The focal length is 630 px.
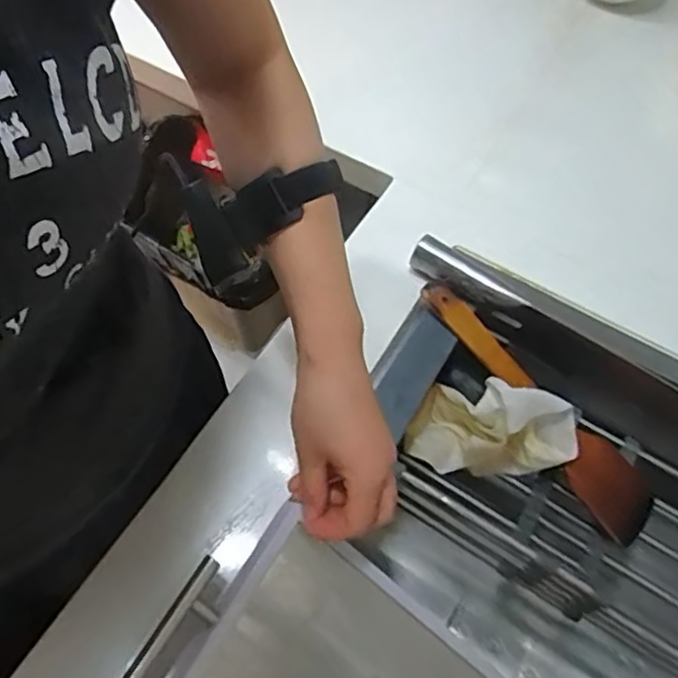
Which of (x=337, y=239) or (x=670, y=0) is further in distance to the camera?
(x=670, y=0)

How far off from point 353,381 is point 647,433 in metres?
0.340

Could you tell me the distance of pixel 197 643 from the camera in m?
0.416

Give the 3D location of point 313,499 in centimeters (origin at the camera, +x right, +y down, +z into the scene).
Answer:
(-1.8, 10.7, 43.8)

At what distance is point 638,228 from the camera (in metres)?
0.802

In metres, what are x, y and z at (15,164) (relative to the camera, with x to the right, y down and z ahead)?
(-0.104, -0.056, 0.193)

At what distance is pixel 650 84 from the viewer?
2.417ft

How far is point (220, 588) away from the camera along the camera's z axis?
17.56 inches

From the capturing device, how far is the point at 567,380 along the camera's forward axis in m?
0.628

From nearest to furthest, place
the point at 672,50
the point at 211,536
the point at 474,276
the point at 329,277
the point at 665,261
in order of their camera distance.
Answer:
the point at 329,277 → the point at 211,536 → the point at 474,276 → the point at 672,50 → the point at 665,261

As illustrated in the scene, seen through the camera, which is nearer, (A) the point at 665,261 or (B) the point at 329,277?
(B) the point at 329,277

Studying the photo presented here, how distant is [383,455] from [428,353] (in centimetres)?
15.6

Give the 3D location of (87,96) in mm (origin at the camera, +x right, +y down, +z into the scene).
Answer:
(-89, -86, 211)

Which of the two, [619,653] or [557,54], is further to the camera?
[557,54]

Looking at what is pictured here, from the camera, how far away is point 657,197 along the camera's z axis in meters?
0.768

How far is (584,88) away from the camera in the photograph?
31.83 inches

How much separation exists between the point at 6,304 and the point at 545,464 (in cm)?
45.5

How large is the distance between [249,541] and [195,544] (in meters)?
0.041

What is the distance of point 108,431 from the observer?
378 millimetres

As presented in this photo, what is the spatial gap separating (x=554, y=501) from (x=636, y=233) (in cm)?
40.6

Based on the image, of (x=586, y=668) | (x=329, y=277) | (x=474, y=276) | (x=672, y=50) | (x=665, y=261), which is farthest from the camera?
(x=665, y=261)

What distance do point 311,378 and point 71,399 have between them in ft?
0.473

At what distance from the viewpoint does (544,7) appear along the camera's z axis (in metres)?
0.814
